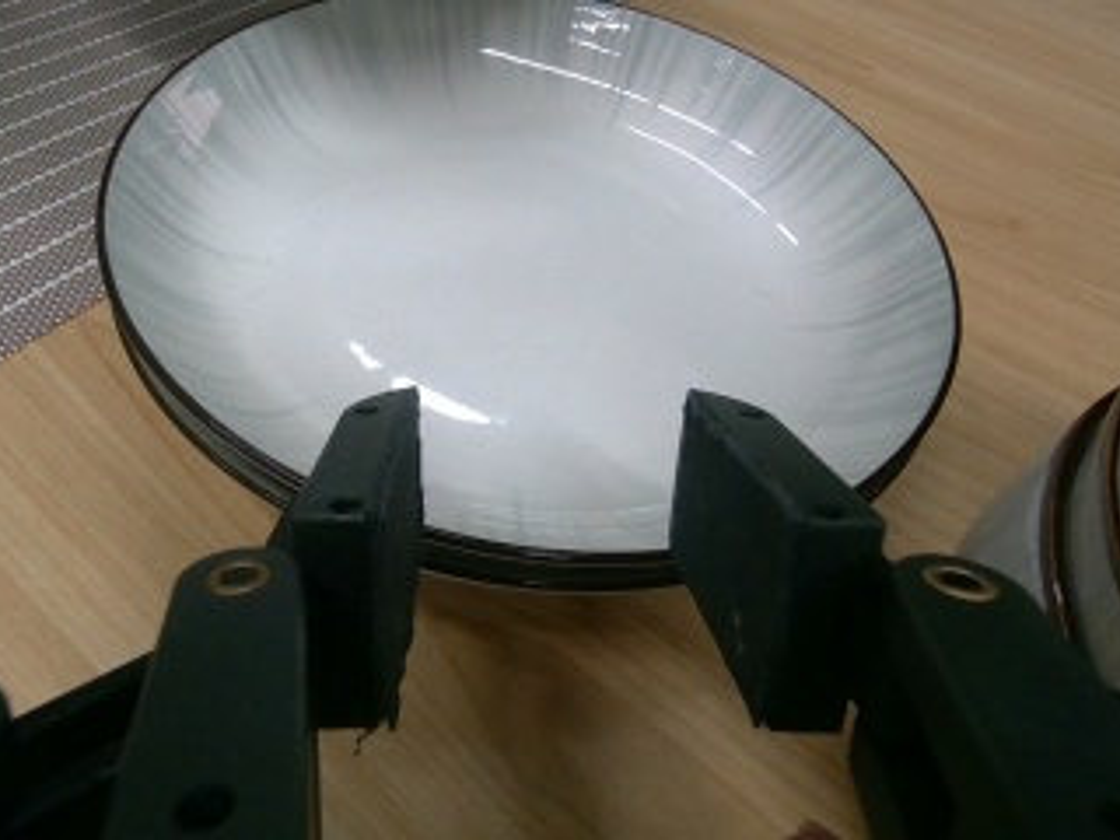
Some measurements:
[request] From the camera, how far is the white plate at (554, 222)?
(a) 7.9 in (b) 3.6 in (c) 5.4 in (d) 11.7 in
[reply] a
